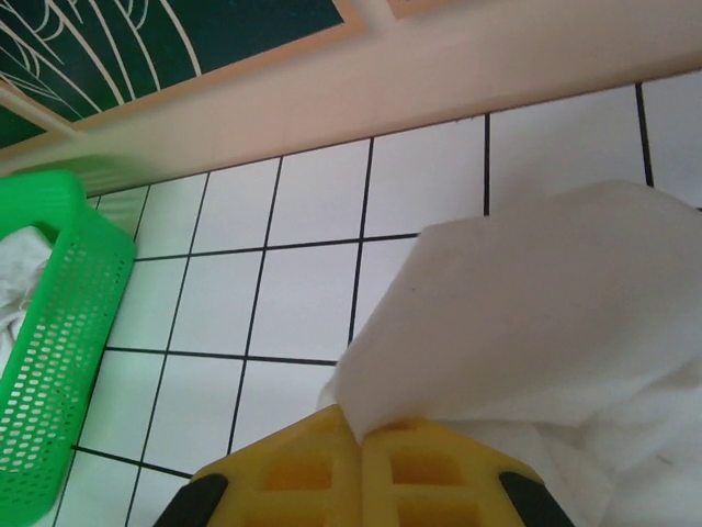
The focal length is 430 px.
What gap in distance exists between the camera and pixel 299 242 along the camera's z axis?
1.255 ft

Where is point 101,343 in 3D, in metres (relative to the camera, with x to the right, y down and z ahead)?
(-0.260, 0.078, 0.449)

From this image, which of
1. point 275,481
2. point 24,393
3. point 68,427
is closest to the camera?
point 275,481

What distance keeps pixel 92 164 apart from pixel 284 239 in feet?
0.895

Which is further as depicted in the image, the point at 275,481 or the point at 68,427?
the point at 68,427

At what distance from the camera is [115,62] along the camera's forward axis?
1.098 ft

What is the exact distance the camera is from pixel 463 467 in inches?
2.56

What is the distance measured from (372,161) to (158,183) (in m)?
0.284

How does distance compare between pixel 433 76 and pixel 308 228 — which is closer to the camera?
pixel 433 76

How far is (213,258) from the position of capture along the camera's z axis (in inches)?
16.84

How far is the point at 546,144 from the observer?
0.306 meters

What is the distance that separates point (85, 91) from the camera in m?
0.373

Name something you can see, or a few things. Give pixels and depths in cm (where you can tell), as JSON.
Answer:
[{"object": "back wall", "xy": [362, 99], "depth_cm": 34.2}, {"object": "white t-shirt", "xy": [527, 318]}]

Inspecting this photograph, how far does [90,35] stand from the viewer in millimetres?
312

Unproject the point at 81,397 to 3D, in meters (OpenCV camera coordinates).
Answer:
(-0.271, 0.131, 0.432)

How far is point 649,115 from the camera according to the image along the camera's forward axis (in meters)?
0.279

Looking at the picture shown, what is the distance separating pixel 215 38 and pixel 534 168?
24.2 centimetres

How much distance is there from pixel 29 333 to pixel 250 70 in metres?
0.290
